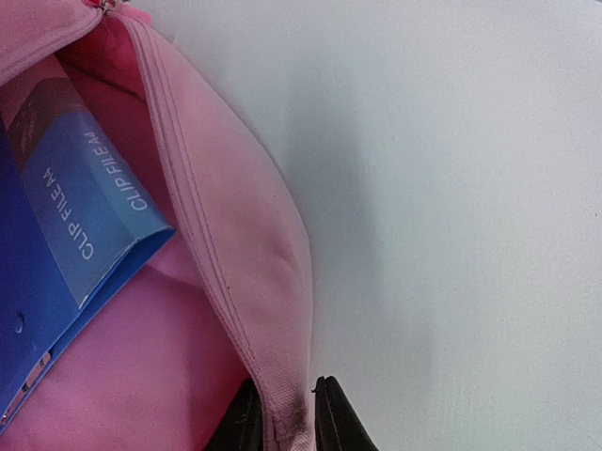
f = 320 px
From the viewpoint of this photo, pixel column 236, row 78 is 19.5 cm away.
From the viewpoint of this photo, pixel column 442, row 292 is 14.3 cm away.
From the viewpoint of this photo, pixel column 53, row 199 is 12.0 cm away.
From the viewpoint of this photo, pixel column 166, row 111 is 10.5 cm away.
From the viewpoint of this photo, pixel column 357, row 113 is 17.6 cm away.
From the viewpoint of this photo, pixel column 429, row 22 is 19.5 cm away.
